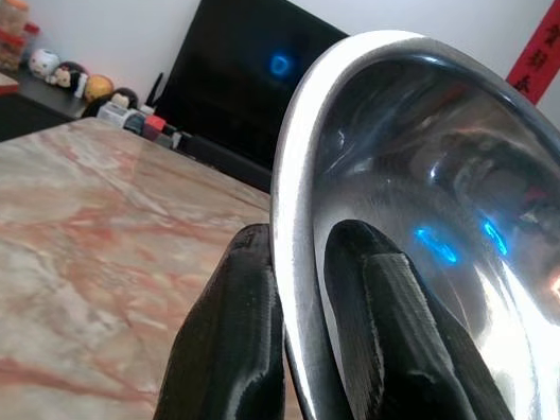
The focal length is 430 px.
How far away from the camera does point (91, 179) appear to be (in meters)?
0.635

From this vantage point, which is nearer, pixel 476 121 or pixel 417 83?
pixel 417 83

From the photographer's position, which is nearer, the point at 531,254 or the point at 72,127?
the point at 531,254

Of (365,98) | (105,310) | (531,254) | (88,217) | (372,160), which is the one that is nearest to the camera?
(365,98)

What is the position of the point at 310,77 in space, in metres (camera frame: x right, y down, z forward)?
(0.007, -0.031, 0.102)

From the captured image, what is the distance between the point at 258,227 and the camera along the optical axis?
0.090m

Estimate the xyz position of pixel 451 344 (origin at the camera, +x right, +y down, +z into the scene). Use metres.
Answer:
(0.024, 0.019, 0.061)

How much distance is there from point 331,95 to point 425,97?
0.066 metres

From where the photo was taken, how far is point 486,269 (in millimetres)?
183

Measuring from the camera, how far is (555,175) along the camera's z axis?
7.01 inches

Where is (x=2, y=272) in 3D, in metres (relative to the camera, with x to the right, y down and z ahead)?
(-0.239, 0.053, 0.365)

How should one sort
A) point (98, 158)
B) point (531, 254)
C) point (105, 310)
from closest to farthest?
point (531, 254) < point (105, 310) < point (98, 158)

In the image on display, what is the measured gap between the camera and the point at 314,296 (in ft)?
0.248

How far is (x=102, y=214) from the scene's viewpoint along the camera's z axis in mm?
546

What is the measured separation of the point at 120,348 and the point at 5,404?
0.095m

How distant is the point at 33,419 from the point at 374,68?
0.928 feet

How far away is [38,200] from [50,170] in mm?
111

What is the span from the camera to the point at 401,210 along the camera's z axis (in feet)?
0.555

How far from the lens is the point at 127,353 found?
1.142ft

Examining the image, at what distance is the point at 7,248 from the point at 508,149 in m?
0.415

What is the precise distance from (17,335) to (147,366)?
0.099m

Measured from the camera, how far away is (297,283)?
0.075 m

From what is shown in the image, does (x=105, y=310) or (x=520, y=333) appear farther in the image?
(x=105, y=310)
